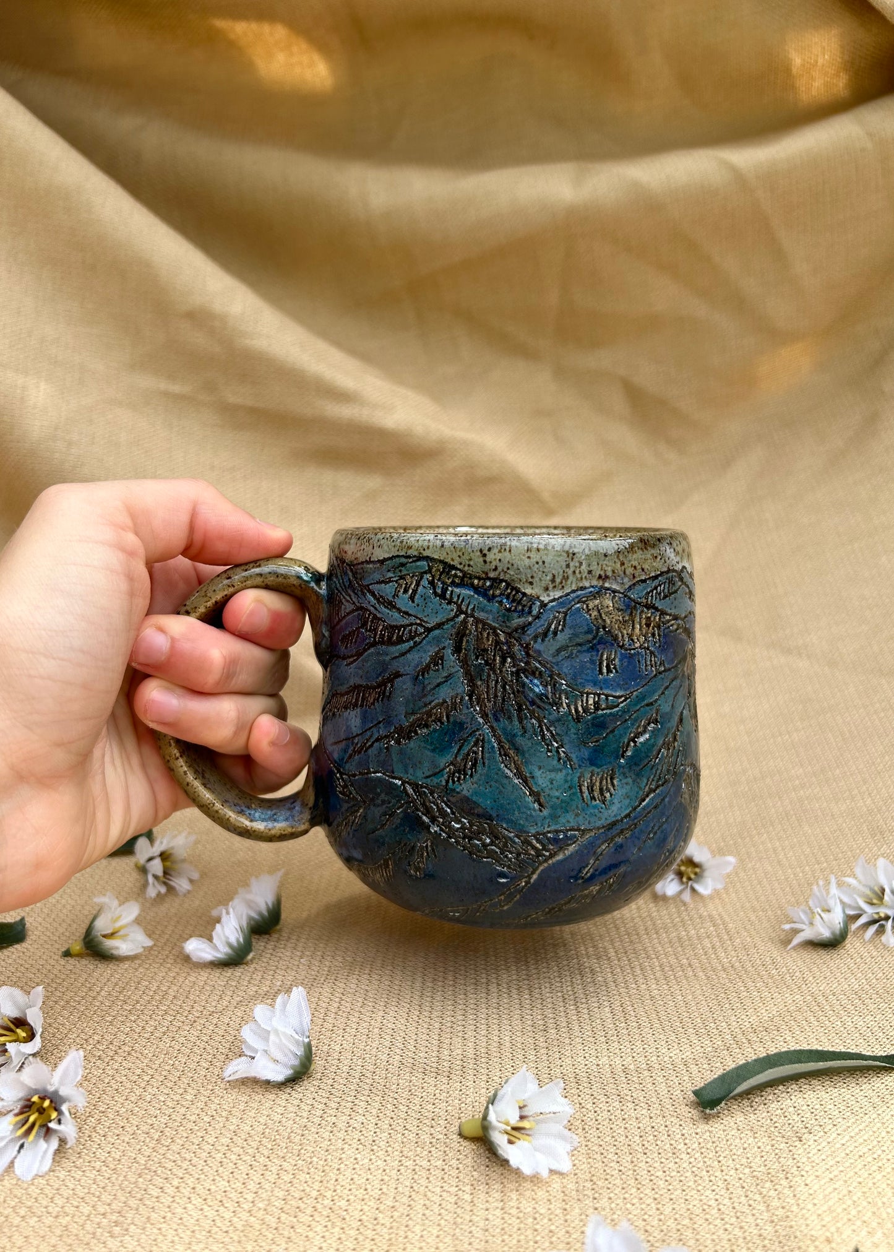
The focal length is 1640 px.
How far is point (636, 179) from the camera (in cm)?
52.7
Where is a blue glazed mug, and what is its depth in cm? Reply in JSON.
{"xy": [485, 718], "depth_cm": 35.6}
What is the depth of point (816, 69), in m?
0.519
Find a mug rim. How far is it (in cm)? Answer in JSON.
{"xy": [513, 531], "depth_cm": 36.2}
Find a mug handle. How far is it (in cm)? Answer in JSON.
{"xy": [200, 759], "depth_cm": 40.5}
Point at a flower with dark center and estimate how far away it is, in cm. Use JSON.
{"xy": [696, 873], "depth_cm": 44.9}
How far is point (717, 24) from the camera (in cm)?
51.9
